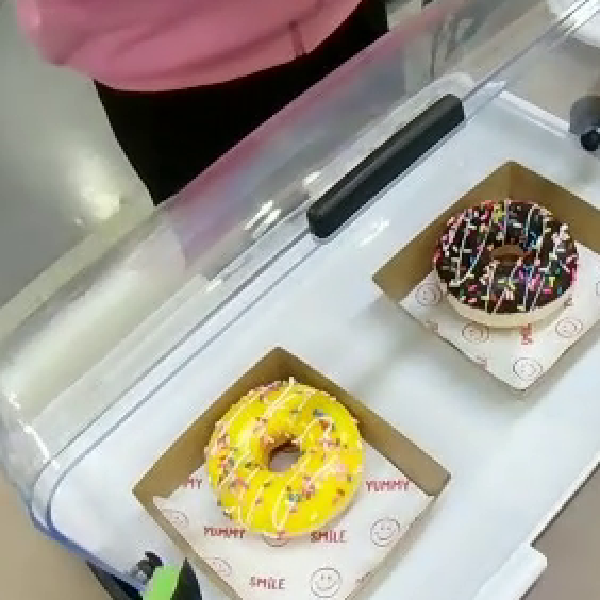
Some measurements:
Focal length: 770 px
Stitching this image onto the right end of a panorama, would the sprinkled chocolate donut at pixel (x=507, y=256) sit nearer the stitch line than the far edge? no
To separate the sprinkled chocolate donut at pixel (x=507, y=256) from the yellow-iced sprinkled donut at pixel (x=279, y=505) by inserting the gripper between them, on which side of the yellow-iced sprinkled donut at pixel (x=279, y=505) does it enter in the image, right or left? right
